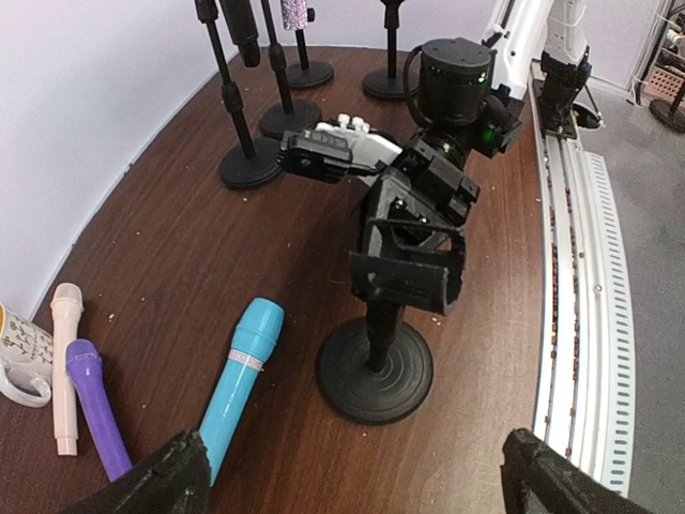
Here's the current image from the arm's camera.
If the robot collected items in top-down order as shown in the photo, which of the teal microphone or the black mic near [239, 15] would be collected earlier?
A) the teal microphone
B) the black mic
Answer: B) the black mic
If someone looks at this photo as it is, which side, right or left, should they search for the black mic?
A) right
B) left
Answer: B) left
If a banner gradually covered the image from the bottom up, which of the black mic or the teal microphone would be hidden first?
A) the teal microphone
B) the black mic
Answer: A) the teal microphone
